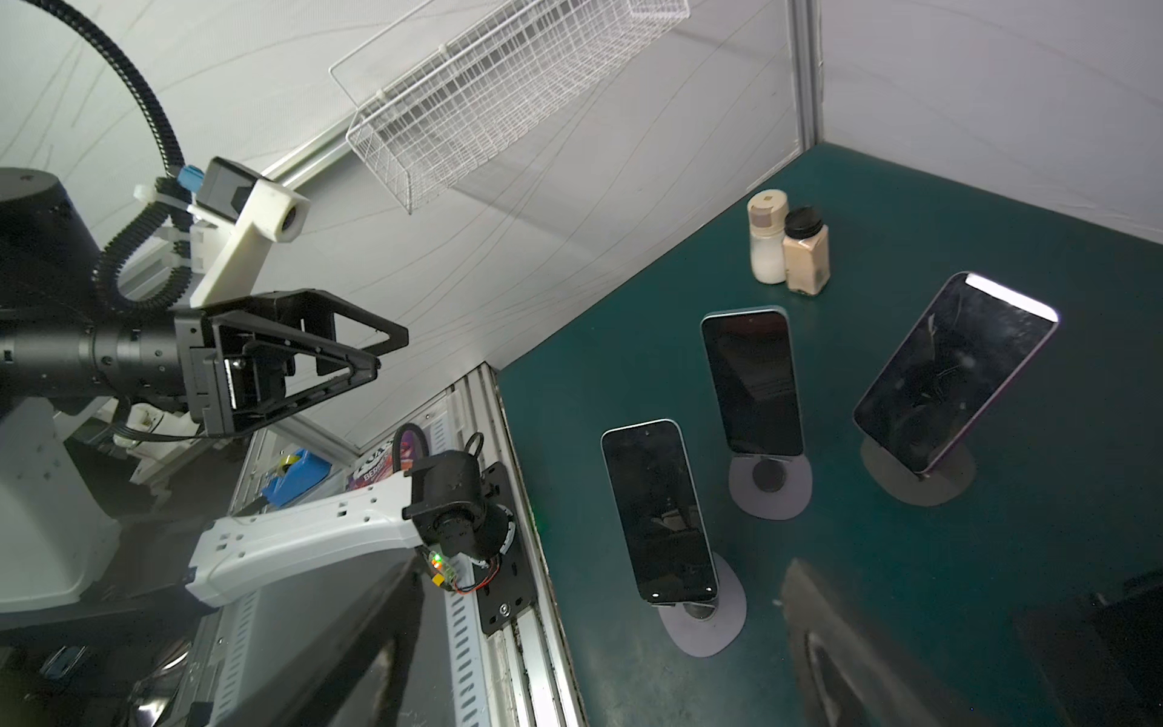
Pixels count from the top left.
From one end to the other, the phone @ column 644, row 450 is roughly 14.6 centimetres.
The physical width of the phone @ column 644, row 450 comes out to 6.8 centimetres.
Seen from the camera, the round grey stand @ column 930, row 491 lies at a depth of 37.3 centimetres.
